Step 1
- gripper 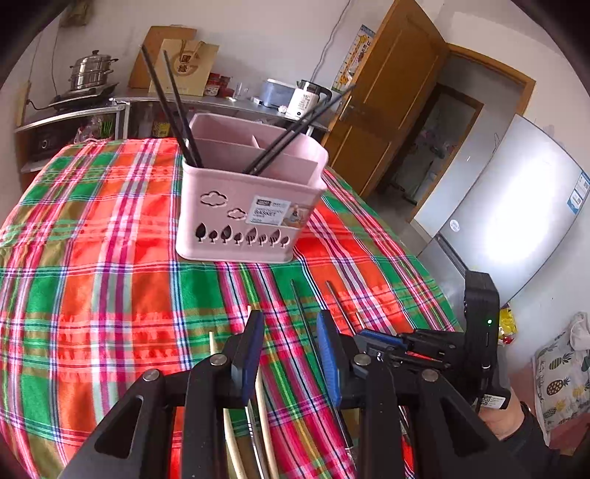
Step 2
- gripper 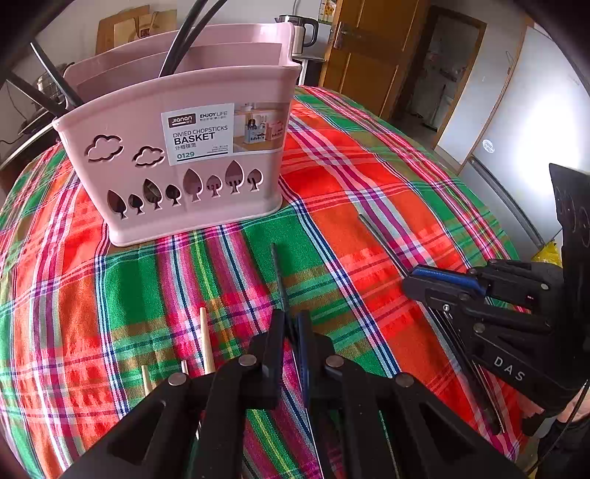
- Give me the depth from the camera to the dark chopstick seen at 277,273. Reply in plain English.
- The distance between the lens and the dark chopstick seen at 277,273 is 144 millimeters.
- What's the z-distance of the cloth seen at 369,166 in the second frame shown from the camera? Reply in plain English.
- The cloth seen at 369,166 in the second frame shown sits 231 millimeters from the camera.
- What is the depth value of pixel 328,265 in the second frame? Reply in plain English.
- The estimated depth of pixel 328,265 in the second frame from the camera is 153 millimeters.
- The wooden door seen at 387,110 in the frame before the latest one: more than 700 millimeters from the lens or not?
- yes
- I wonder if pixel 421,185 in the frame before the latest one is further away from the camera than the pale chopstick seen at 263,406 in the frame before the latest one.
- yes
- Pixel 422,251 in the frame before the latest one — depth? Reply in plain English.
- Along the camera's viewing axis, pixel 422,251 in the frame before the latest one is 1010 millimeters out.
